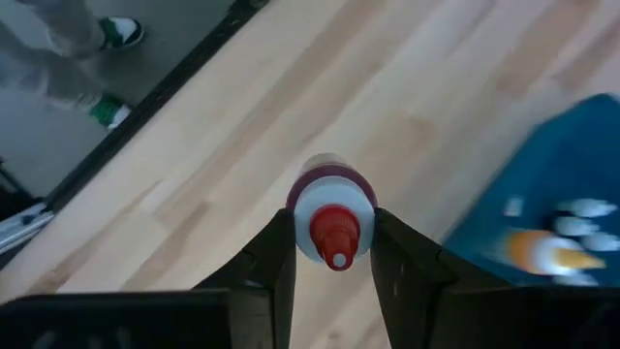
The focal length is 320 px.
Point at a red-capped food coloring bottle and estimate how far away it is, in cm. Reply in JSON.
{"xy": [332, 218], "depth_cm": 9.8}
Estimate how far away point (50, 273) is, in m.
0.306
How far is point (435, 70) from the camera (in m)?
0.337
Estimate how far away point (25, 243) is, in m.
0.305
